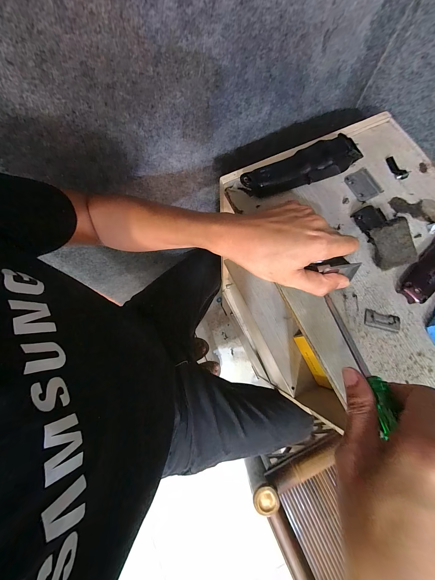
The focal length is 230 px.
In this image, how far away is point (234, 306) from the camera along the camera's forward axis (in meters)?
0.862

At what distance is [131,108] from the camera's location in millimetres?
329

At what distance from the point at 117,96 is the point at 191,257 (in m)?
0.509

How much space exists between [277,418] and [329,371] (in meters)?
0.389

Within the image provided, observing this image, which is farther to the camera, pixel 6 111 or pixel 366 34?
pixel 366 34

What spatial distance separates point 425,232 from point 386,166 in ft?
0.387

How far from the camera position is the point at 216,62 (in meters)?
0.323

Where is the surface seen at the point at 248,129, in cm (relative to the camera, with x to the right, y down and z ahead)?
(6.1, -32.1, 45.0)

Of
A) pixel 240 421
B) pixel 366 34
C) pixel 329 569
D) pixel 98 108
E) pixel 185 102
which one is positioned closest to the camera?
pixel 98 108

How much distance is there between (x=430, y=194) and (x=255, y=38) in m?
0.336

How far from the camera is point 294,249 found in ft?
0.737

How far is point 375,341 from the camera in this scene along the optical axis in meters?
0.276

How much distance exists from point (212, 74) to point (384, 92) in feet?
1.007

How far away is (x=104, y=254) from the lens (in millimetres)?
608

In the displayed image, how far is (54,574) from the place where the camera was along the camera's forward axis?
0.536 feet

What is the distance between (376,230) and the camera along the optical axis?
0.949ft

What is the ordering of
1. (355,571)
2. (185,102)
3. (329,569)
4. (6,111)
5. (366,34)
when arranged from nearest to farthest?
(355,571), (6,111), (185,102), (366,34), (329,569)

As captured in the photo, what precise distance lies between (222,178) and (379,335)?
29.9cm

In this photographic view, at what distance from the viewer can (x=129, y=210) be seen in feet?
0.991

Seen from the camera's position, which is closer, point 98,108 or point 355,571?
point 355,571

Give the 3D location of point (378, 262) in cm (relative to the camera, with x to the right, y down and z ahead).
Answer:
(21.2, -3.7, 29.7)

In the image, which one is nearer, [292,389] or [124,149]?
[124,149]

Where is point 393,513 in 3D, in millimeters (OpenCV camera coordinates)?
(94, 119, 120)
